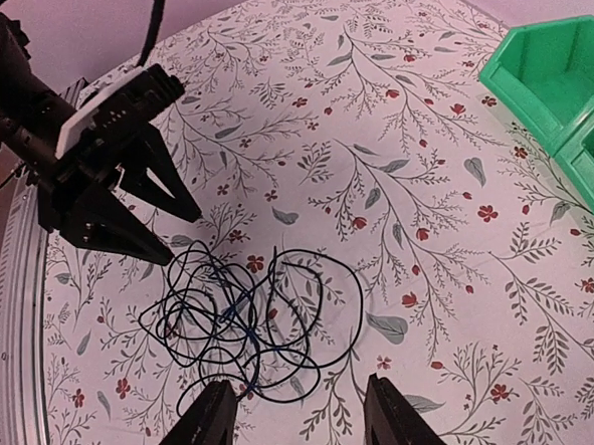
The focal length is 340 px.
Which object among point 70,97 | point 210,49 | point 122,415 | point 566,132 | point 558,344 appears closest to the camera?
point 558,344

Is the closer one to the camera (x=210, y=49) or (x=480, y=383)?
(x=480, y=383)

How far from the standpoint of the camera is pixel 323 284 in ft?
0.861

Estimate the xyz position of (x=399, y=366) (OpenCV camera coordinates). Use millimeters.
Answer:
(71, 100, 218)

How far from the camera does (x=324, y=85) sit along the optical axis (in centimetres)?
38.3

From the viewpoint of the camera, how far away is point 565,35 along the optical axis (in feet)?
0.837

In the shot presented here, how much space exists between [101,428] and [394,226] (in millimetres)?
320

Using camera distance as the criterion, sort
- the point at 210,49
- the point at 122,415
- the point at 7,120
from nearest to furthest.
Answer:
1. the point at 7,120
2. the point at 122,415
3. the point at 210,49

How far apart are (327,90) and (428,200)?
18.5cm

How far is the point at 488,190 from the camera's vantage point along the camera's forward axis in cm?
26.4

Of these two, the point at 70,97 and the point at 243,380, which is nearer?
the point at 243,380

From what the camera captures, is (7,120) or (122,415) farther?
(122,415)

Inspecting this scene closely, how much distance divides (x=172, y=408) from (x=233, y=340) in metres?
0.080

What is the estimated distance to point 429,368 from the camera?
0.691 feet

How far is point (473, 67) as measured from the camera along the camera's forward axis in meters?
0.343

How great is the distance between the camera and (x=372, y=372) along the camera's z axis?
221 millimetres

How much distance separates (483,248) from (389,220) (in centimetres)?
8.2

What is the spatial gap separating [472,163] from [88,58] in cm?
78.1

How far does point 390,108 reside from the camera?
1.111ft

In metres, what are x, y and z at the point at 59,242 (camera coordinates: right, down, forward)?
(-0.310, 0.027, 0.374)

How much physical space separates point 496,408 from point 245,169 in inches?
12.11

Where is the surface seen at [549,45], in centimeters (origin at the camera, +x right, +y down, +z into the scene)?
(27.1, -18.8, 26.4)

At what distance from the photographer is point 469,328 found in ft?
0.709
